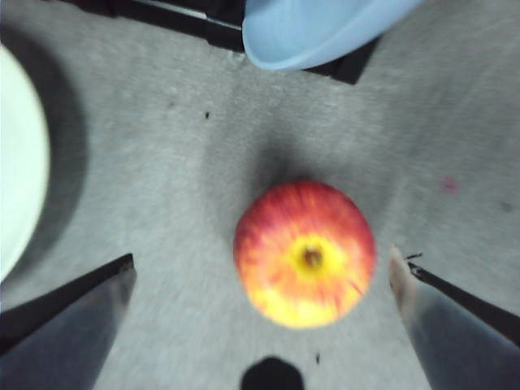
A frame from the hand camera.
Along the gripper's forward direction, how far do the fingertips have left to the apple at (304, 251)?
Roughly 0.03 meters.

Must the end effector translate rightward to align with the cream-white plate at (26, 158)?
no

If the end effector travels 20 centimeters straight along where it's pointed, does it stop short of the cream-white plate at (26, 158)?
no

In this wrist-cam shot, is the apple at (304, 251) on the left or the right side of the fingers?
From what I can see, right.

